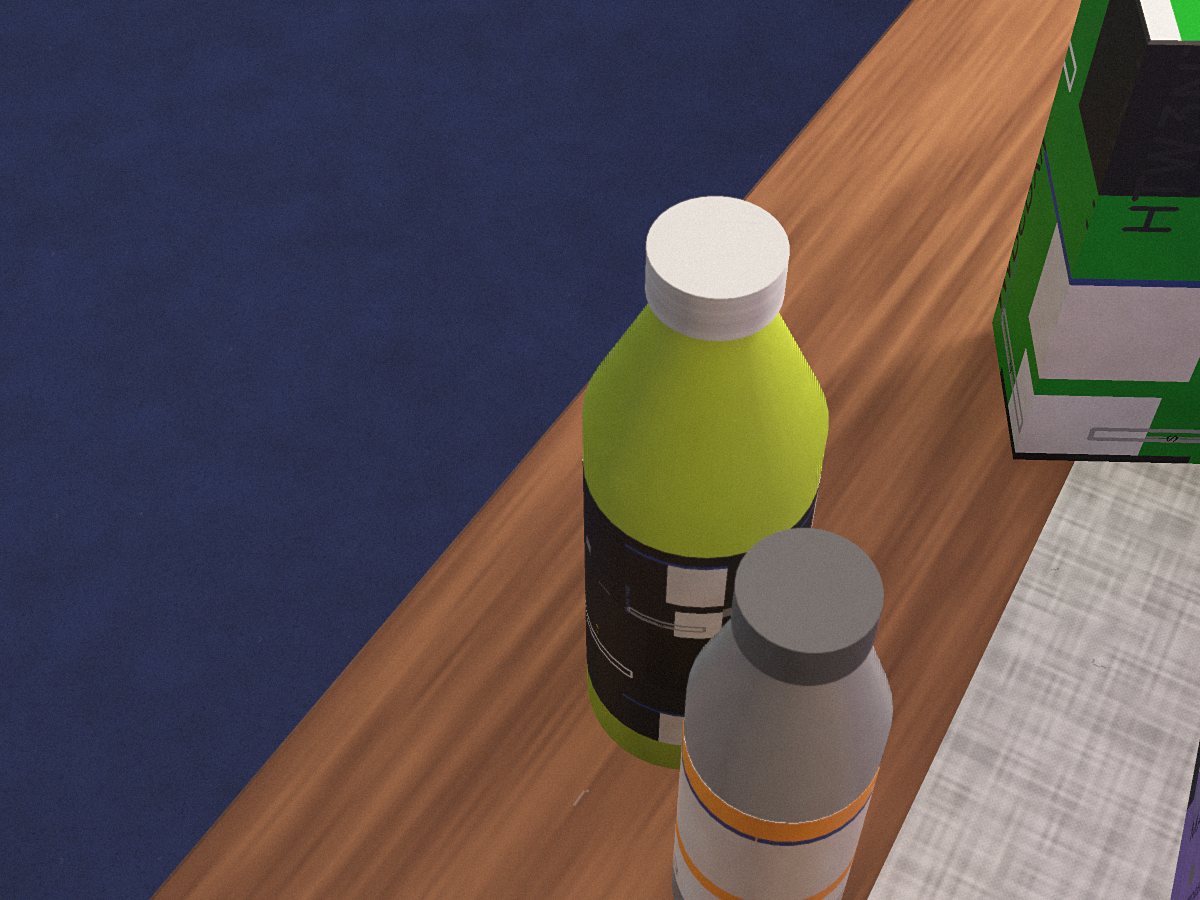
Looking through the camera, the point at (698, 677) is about 36.1 cm away.
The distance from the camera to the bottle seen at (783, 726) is 34.1 cm.
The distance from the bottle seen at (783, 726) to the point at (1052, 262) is 21.0 cm.
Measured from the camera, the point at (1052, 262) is 48.8 cm away.
